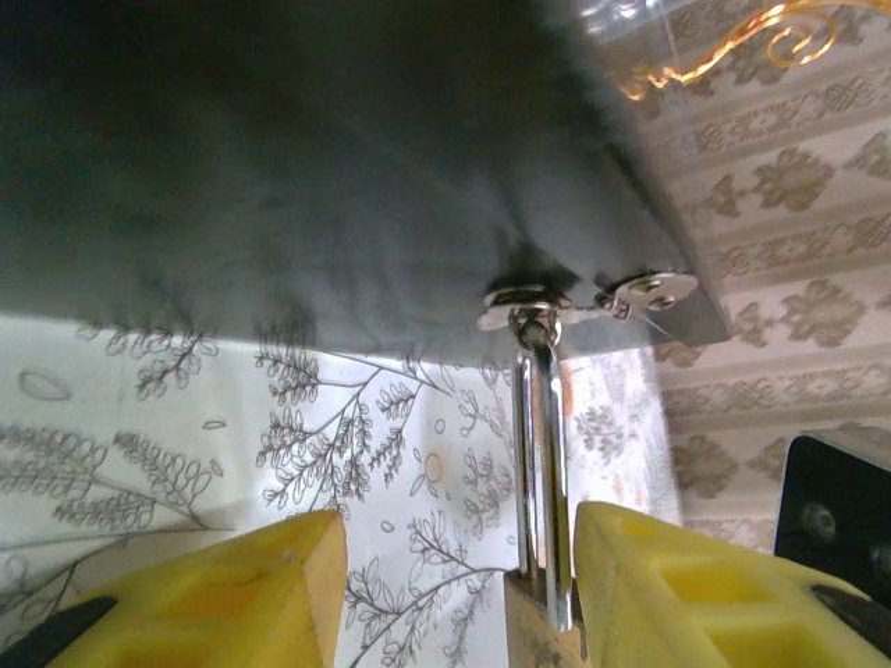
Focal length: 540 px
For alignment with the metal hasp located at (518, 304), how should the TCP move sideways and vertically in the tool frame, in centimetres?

Right by 1.1 cm, then up by 3.1 cm

